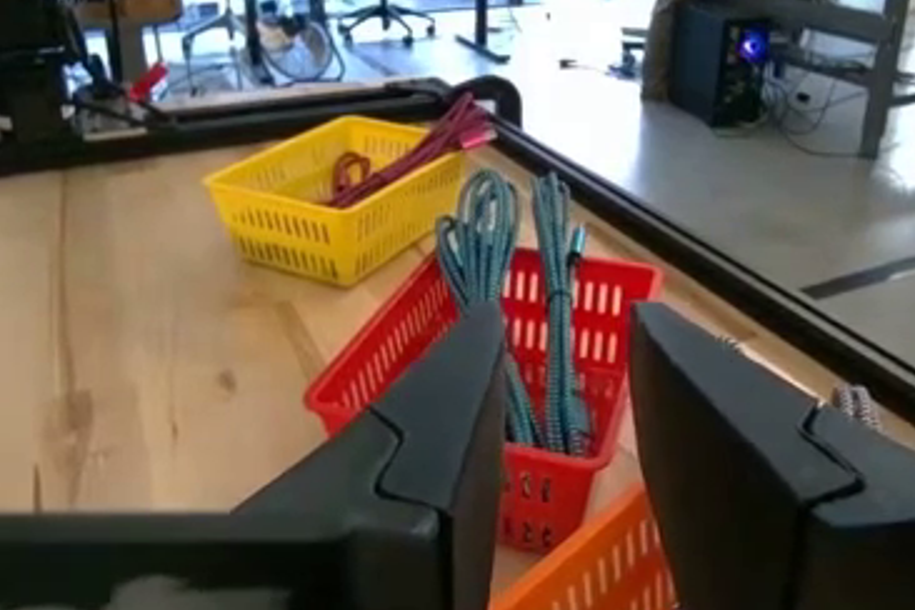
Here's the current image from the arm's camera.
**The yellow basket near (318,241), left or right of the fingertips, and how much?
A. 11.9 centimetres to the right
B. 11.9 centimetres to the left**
B. 11.9 centimetres to the left

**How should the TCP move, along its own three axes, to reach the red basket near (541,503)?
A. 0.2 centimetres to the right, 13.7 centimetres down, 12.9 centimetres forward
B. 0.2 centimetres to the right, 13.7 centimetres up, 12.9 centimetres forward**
A. 0.2 centimetres to the right, 13.7 centimetres down, 12.9 centimetres forward

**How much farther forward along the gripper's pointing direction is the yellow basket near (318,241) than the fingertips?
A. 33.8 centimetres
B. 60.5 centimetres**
A. 33.8 centimetres

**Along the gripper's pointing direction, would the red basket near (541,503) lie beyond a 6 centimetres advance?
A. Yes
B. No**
A. Yes

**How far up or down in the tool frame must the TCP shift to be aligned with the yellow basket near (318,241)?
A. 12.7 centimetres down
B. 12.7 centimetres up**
A. 12.7 centimetres down

